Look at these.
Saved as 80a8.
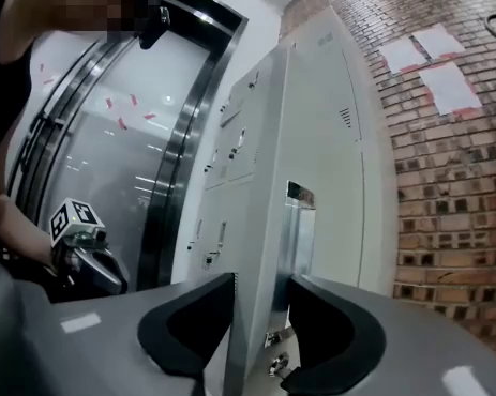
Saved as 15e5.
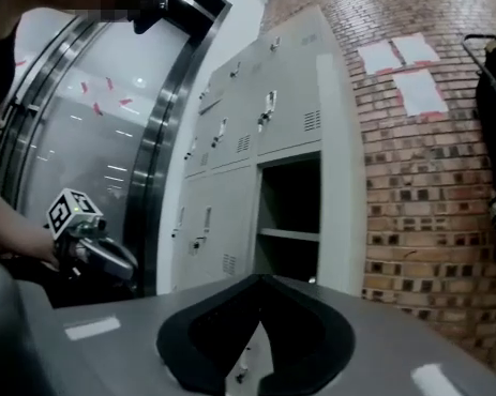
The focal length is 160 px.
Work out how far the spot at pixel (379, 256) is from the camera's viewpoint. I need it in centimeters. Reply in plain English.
Seen from the camera, the spot at pixel (379, 256) lies at a depth of 51.3 centimeters.

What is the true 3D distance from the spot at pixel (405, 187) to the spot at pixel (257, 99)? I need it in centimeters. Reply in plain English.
Going straight from the spot at pixel (405, 187) to the spot at pixel (257, 99) covers 71.9 centimeters.

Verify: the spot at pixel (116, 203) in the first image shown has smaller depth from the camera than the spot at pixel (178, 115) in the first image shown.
Yes.

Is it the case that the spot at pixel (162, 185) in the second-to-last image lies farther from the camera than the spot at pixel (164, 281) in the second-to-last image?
Yes.

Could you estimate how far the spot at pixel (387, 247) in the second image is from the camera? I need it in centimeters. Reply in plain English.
The camera depth at the spot at pixel (387, 247) in the second image is 49.9 centimeters.

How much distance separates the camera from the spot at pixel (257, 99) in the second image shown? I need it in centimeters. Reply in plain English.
The range from the camera to the spot at pixel (257, 99) in the second image shown is 61.1 centimeters.

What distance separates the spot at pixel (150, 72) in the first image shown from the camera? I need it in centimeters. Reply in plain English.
The camera is separated from the spot at pixel (150, 72) in the first image shown by 102.0 centimeters.

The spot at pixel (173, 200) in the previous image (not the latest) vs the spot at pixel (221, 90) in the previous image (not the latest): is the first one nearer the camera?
Yes.

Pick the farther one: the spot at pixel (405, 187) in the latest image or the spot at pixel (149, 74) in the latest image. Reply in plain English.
Of the spot at pixel (405, 187) in the latest image and the spot at pixel (149, 74) in the latest image, the more remote from the camera is the spot at pixel (149, 74) in the latest image.

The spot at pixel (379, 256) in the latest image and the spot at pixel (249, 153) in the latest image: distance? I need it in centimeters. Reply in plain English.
distance from the spot at pixel (379, 256) in the latest image to the spot at pixel (249, 153) in the latest image is roughly 66.9 centimeters

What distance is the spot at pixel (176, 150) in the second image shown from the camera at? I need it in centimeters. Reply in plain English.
The depth of the spot at pixel (176, 150) in the second image shown is 95.2 centimeters.

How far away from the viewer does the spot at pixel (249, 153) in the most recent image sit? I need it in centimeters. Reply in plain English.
The spot at pixel (249, 153) in the most recent image appears at a camera distance of 57.3 centimeters.

